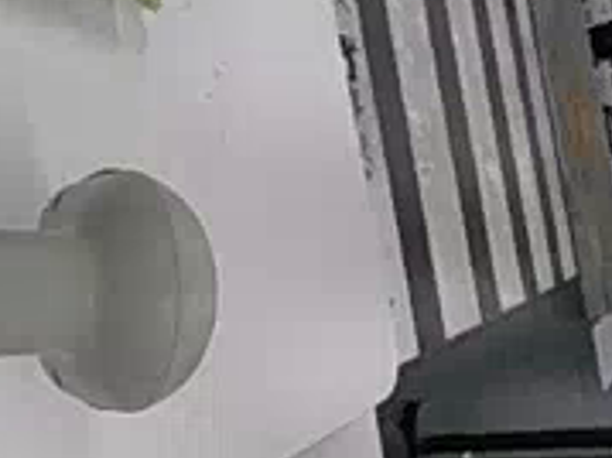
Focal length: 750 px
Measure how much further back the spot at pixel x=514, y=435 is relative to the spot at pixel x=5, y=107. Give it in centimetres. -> about 225.6 cm
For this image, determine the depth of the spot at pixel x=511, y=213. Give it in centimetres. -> about 451.9 cm
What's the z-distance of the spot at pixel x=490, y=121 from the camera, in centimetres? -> about 449.2 cm
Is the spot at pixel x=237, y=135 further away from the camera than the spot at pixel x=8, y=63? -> yes
